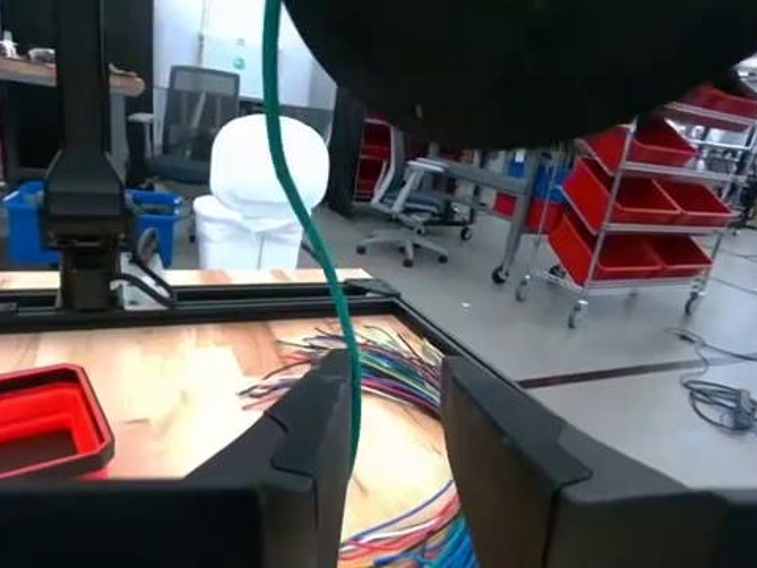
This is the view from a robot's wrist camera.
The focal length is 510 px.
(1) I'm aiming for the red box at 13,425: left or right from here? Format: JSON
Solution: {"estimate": "left"}
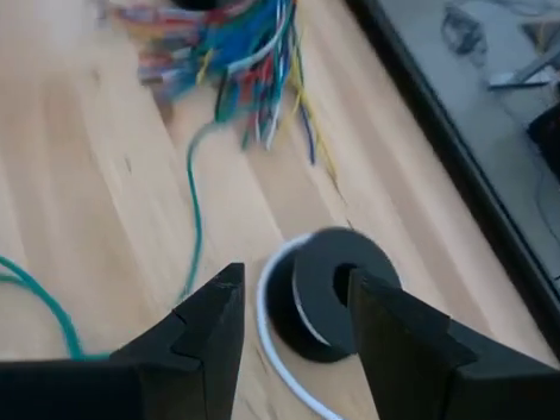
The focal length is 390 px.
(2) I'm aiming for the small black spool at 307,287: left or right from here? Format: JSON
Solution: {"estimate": "right"}
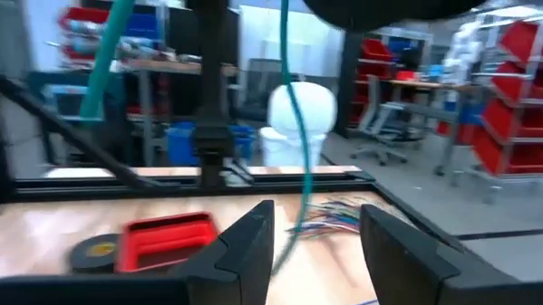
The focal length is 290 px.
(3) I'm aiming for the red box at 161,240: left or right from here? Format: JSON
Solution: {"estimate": "left"}
